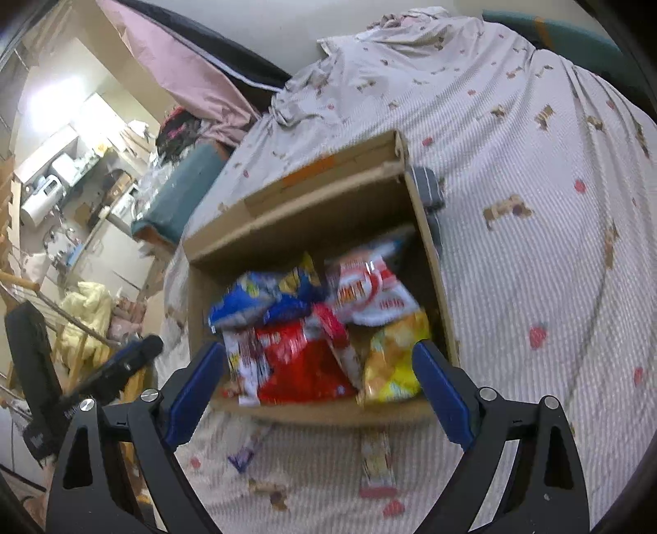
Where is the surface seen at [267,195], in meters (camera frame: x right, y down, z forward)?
(-0.089, -0.131, 0.413)

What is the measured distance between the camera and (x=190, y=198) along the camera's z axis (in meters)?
0.583

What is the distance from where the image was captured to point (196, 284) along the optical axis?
0.977ft

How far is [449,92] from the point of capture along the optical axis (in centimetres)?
41.8

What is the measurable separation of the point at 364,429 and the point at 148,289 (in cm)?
260.1

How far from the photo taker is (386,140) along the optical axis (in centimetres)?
31.5

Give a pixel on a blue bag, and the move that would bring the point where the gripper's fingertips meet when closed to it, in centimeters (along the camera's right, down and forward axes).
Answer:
(246, 304), offset (-8.0, -0.2, 13.8)

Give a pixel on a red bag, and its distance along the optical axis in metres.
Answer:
(304, 366), 0.236 metres

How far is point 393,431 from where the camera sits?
201 millimetres

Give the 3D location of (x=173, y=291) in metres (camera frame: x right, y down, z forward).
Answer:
(-0.319, 0.041, 0.488)

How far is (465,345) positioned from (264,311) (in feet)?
0.694

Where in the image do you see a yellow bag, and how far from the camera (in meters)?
(390, 362), 0.181 meters

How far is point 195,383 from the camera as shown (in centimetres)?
7.8

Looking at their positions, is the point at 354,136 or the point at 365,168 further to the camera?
the point at 354,136

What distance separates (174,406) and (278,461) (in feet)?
0.803

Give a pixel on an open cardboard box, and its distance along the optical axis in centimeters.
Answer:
(312, 206), 21.7 centimeters

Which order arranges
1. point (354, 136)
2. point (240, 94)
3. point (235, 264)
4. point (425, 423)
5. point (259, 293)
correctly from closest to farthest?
point (425, 423) → point (259, 293) → point (235, 264) → point (354, 136) → point (240, 94)

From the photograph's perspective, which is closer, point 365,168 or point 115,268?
point 365,168

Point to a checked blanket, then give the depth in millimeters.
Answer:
(534,247), 207 millimeters

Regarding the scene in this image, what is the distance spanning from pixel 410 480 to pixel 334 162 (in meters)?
0.412

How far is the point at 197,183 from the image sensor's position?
0.624 meters

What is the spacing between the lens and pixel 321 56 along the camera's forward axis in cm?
102.4
